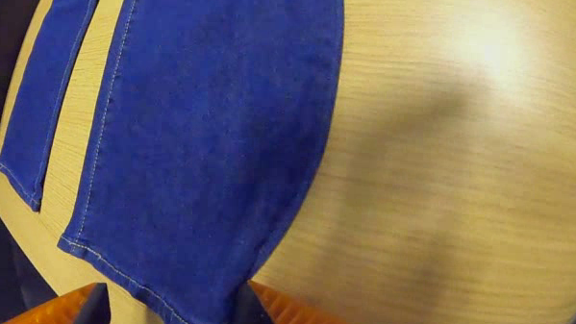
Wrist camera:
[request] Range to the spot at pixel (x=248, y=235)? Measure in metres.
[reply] 0.142 m
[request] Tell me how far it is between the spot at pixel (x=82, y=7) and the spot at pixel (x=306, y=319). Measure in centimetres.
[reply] 40.7 cm
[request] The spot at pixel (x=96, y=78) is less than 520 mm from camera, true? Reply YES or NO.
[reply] YES
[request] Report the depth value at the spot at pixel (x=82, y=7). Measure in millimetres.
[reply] 265 mm
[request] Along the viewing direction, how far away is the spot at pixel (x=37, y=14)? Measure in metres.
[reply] 0.357 m
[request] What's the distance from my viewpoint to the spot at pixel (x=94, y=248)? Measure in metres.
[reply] 0.190 m
